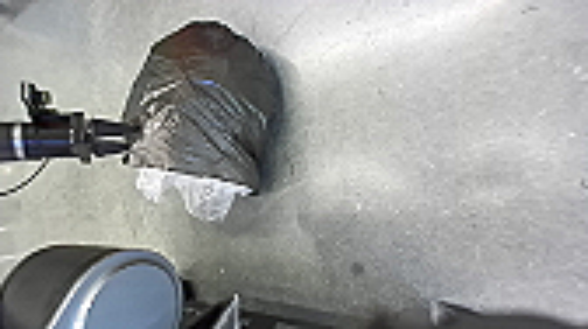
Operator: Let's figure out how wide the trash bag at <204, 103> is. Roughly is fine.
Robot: ~0.23m.
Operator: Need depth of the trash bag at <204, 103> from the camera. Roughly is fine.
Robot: ~0.51m.
